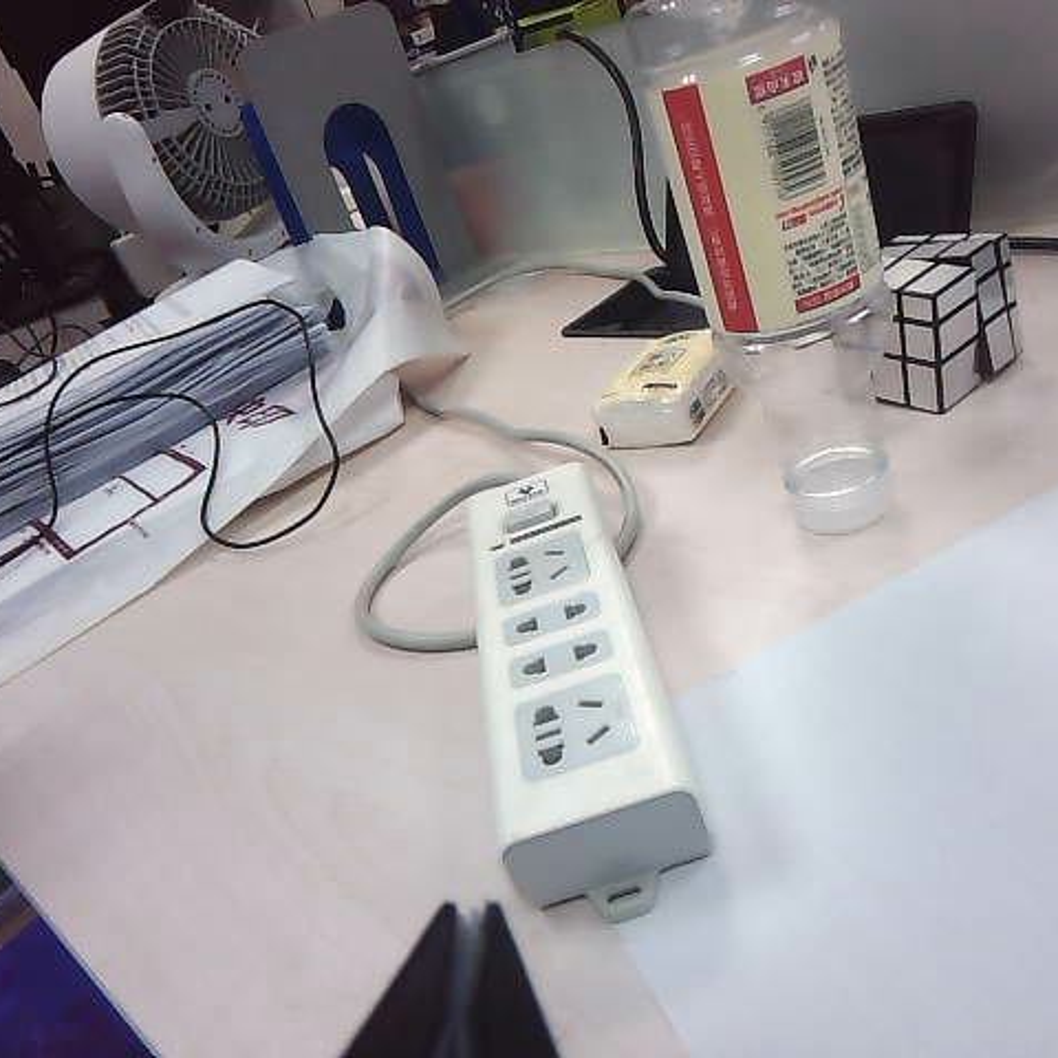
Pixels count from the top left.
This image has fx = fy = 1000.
- How broad is the power strip at (571, 686) in m?
- 0.054 metres
- At what distance from the camera does the power strip at (571, 686) appear in m?
- 0.308 metres
